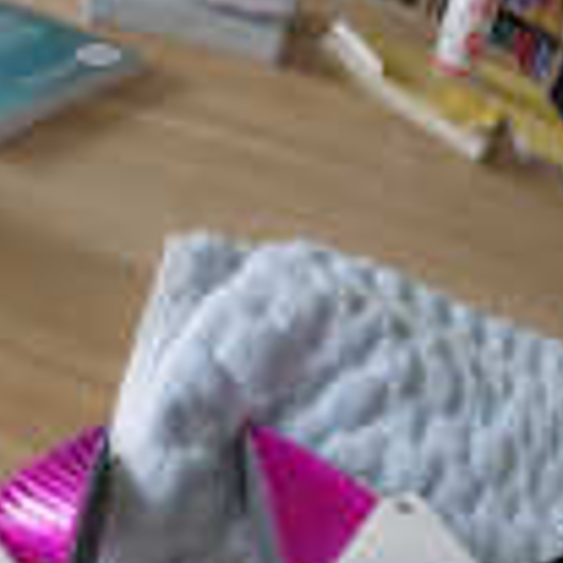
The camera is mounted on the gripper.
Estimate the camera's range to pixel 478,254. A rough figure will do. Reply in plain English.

Roughly 349 millimeters.

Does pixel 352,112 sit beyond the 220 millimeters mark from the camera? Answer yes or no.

yes

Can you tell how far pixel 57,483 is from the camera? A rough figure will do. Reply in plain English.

111 millimeters from the camera.

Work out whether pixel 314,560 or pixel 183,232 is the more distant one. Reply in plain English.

It would be pixel 183,232.

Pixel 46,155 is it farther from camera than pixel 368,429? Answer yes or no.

yes

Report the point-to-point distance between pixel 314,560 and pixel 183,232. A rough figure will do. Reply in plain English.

220 millimeters or so.

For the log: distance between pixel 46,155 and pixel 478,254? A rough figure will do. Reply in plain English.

Best guess: 325 millimeters.

